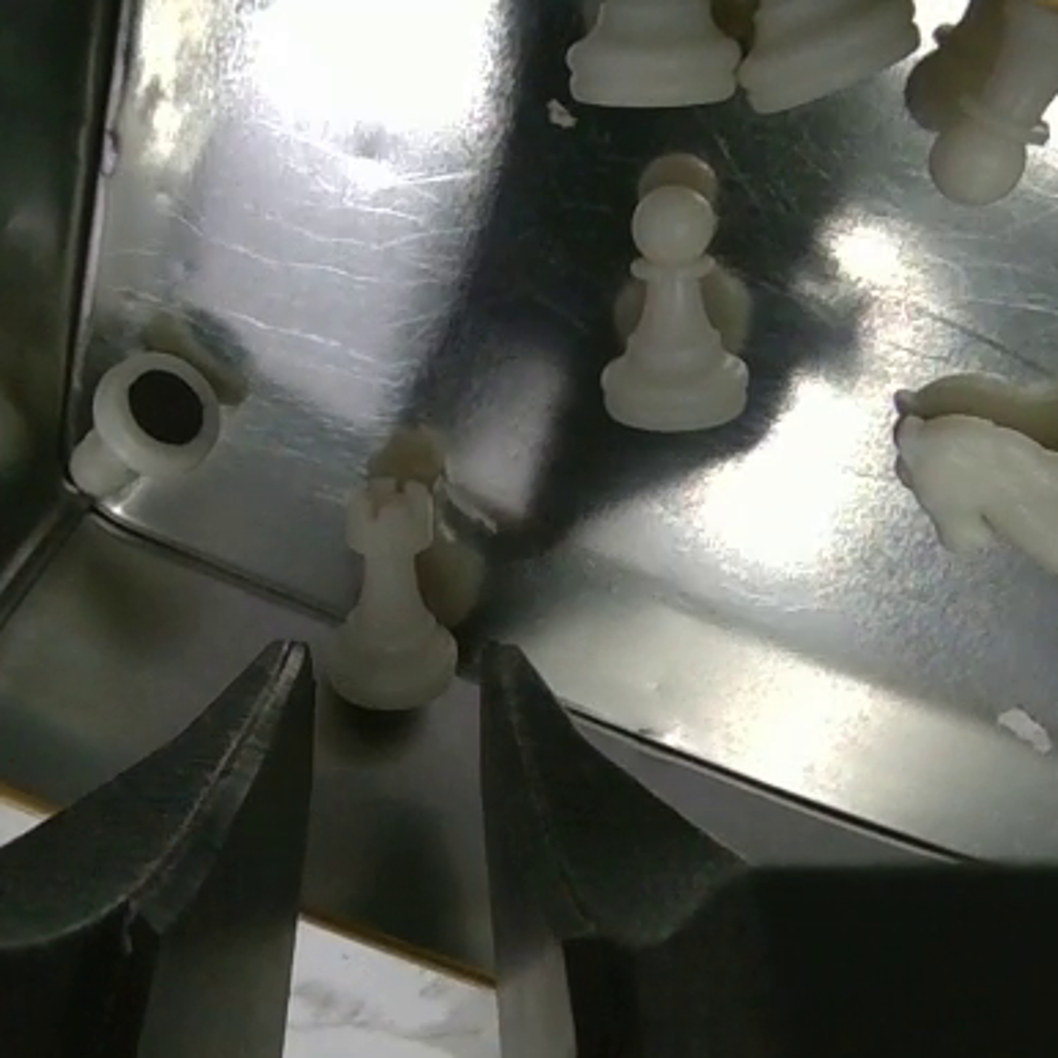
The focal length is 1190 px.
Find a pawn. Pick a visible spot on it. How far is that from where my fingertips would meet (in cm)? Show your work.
Where the fingertips would meet: at (394, 669), depth ≈ 14.9 cm
Pawn: at (670, 382), depth ≈ 13.1 cm
Ahead = object depth − fingertip depth = 13.1 − 14.9 = -1.8 cm
Right of the fingertips ≈ 3.1 cm
Down from the fingertips ≈ -3.4 cm
Total distance = √(ahead² + right² + down²) = √((-1.8)² + 3.1² + (-3.4)²) = 4.9 cm
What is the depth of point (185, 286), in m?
0.144
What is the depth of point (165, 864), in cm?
8.0
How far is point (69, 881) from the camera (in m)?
0.076
